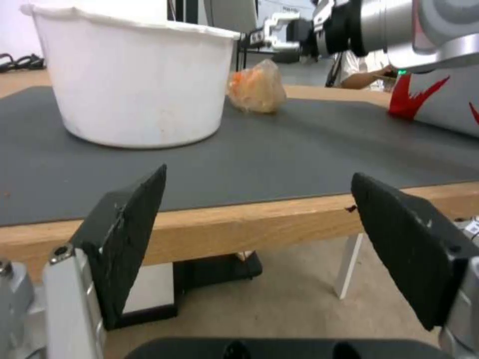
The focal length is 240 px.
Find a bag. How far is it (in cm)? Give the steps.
Pixel: (255, 89)
Opposite edges: (231, 102), (281, 81)
Apparent size = sqrt((281 - 231)**2 + (102 - 81)**2) = 54 px
Actual size ~ 9.4 cm
Distance from the camera = focal length * actual size / apparent size = 240 * 9.4 / 54 = 41.8 cm
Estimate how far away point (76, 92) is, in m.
0.237
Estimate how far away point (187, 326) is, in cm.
106.9
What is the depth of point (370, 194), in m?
0.111
